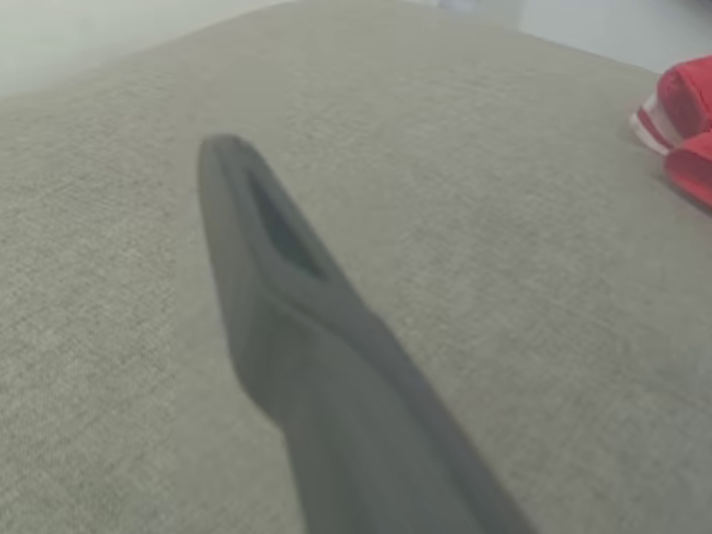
[request] What's the camera's distance to point (168,471)? In inches, please. Use a full sentence.
[reply] The camera's distance to point (168,471) comes out to 7.8 inches.
[request] Measure how far point (585,345) and point (79,308) are from each other. In inches, please. Use a full sentence.
[reply] The actual distance between point (585,345) and point (79,308) is close to 5.6 inches.
[request] how far away is point (79,328) from the camera in this shot
In inches, please. Use a full sentence.
[reply] The photo places point (79,328) at a depth of 9.0 inches.
